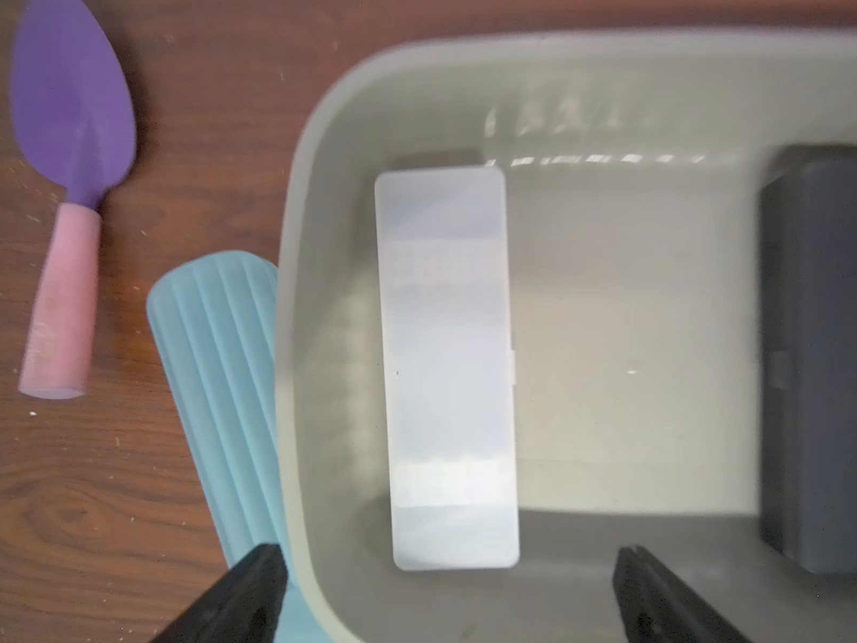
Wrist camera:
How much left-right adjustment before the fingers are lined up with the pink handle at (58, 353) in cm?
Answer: left: 20.8 cm
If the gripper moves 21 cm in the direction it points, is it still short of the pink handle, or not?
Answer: no
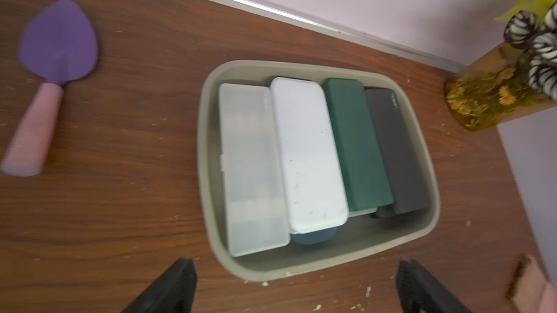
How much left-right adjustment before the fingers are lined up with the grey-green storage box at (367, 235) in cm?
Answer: right: 10.9 cm
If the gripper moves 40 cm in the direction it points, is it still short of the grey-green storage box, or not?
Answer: no
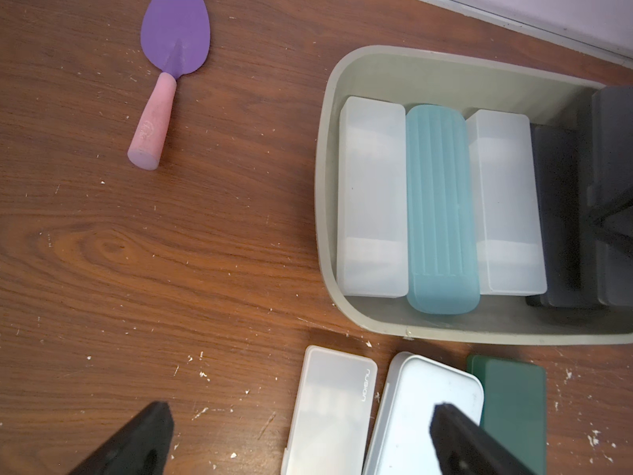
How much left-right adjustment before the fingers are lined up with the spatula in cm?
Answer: left: 14.3 cm
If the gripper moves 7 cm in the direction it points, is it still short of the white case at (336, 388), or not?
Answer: yes
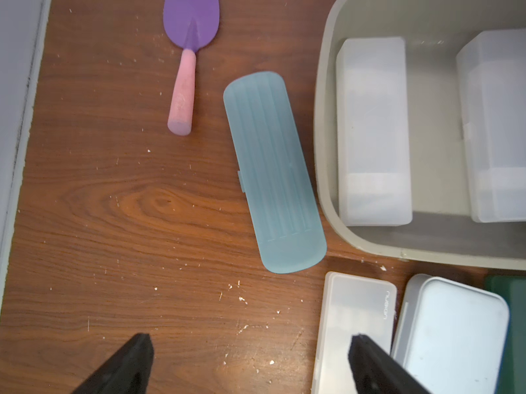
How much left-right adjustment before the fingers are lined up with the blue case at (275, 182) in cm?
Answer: right: 2.9 cm
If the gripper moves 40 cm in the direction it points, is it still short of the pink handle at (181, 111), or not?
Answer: no
